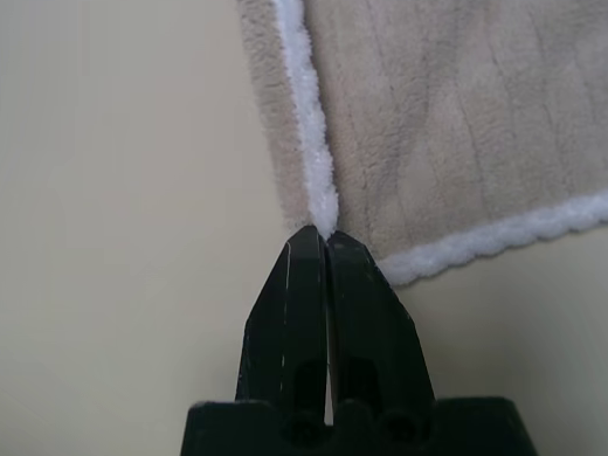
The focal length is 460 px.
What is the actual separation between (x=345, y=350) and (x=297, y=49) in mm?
89

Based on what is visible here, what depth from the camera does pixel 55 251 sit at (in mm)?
146

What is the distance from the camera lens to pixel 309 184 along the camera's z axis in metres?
0.13

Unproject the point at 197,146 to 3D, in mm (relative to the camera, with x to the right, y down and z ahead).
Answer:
(-35, -26, 146)

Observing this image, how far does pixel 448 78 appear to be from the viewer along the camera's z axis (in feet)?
0.43

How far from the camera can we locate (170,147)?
146mm

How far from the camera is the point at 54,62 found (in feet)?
0.48

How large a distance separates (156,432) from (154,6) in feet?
0.46

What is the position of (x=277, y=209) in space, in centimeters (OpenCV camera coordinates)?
(-0.9, -0.6, 14.7)

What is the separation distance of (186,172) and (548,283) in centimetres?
11.9

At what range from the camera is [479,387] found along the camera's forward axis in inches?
5.83

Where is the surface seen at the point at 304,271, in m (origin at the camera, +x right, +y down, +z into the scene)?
(0.000, 0.010, 0.103)

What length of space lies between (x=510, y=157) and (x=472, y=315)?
0.164ft

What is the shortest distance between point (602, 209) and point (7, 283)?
0.610 feet

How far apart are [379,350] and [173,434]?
96mm

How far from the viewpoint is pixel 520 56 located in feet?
0.43

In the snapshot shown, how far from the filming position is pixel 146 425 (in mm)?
146

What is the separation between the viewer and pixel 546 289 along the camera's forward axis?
0.484ft
